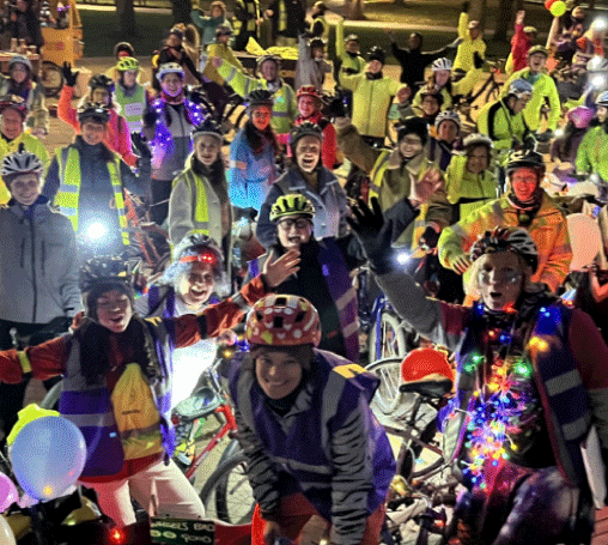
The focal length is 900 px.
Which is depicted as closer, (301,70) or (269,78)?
(269,78)

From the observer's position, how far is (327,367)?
11.8 ft

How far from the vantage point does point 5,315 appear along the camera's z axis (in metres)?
5.93

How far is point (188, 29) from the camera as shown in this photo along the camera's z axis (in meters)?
16.9

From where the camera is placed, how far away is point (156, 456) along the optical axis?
434 centimetres

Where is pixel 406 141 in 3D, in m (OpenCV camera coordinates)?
(0.87, -1.11, 7.87)

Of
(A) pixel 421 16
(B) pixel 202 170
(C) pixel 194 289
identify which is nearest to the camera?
(C) pixel 194 289

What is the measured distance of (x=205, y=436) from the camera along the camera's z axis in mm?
6069

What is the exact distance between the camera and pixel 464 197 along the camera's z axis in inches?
317

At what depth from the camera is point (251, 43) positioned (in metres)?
18.7

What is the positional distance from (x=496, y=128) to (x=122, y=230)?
5250 mm

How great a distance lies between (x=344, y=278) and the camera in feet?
19.0

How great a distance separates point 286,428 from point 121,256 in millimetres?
1379

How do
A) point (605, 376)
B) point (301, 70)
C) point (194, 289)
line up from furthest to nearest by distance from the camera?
1. point (301, 70)
2. point (194, 289)
3. point (605, 376)

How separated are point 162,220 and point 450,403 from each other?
5592 mm

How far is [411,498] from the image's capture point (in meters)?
5.19

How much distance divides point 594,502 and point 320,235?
3619 millimetres

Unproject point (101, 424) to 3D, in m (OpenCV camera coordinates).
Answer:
(-0.96, 0.72, 4.17)

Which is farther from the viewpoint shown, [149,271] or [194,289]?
[149,271]

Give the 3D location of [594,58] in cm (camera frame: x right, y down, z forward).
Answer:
(403, -296, 1305)

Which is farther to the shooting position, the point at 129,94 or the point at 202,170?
the point at 129,94

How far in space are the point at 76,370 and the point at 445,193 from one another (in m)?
4.66

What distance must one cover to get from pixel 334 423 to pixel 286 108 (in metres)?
9.39
